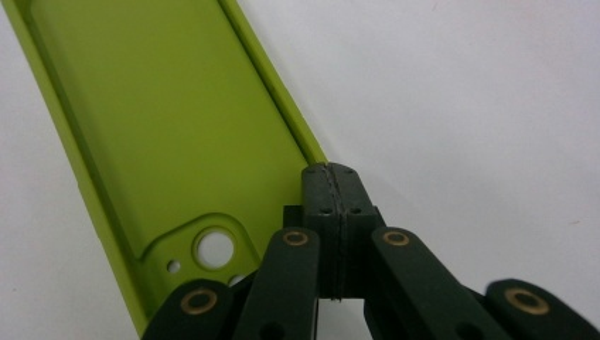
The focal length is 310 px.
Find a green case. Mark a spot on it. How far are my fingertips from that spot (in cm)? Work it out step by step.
Where the fingertips would meet: pixel (323, 187), depth: about 11.2 cm
Green case: pixel (190, 145), depth: about 10.2 cm
Ahead = object depth - fingertip depth = 10.2 - 11.2 = -1.0 cm
Right of the fingertips: about -4.5 cm
Down from the fingertips: about -1.5 cm
Total distance = sqrt(ahead^2 + right^2 + down^2) = sqrt((-1.0)^2 + (-4.5)^2 + (-1.5)^2) = 4.8 cm
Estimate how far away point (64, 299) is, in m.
0.099
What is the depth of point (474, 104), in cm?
14.4
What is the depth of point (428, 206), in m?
0.126
